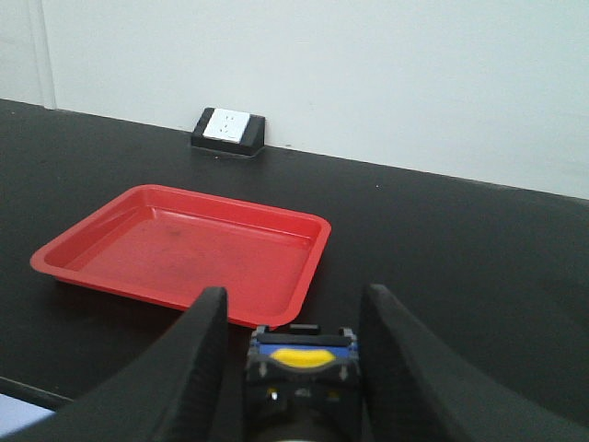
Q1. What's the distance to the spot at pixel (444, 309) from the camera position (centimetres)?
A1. That's 58.2 centimetres.

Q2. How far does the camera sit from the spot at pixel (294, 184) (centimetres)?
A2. Approximately 89.2 centimetres.

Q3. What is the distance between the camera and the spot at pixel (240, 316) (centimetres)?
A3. Maybe 49.3 centimetres.

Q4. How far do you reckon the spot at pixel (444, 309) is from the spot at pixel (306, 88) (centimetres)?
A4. Estimated: 59.8 centimetres.

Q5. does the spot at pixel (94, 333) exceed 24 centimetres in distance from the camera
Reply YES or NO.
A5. YES

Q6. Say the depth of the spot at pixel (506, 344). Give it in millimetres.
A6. Roughly 534 millimetres from the viewpoint.

